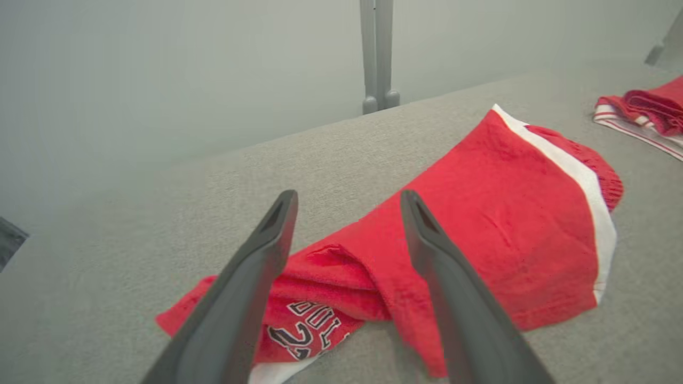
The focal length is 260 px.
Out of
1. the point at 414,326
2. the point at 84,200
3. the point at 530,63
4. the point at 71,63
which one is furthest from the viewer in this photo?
the point at 530,63

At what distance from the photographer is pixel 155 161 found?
0.631 m

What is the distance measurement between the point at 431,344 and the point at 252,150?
0.326m

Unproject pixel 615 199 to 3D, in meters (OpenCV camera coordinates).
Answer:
(0.202, 0.011, 0.181)

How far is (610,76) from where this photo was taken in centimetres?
40.8

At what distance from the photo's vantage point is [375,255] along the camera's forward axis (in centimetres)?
16.9

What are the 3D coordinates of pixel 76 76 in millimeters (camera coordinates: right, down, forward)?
(-501, -205, 468)

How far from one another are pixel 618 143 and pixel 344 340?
369 mm

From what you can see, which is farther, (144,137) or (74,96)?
(144,137)

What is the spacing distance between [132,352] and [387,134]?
33.7 cm

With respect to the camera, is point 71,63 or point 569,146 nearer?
point 569,146

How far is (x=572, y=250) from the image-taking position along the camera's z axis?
16.2 centimetres

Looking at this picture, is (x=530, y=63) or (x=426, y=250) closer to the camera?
(x=426, y=250)

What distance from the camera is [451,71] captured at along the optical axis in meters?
0.708

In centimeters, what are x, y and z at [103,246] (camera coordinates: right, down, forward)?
(-25.7, 6.8, 27.4)

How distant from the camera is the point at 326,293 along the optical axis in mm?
168

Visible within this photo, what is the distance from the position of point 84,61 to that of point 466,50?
2.778 ft

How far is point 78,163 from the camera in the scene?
57.6 cm

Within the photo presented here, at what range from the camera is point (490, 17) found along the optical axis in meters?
0.634

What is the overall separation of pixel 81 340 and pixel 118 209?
16.1cm

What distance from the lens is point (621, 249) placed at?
0.201 metres

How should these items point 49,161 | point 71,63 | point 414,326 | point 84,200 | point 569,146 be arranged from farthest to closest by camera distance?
point 49,161
point 71,63
point 84,200
point 569,146
point 414,326

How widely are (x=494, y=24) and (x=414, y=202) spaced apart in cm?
78.4
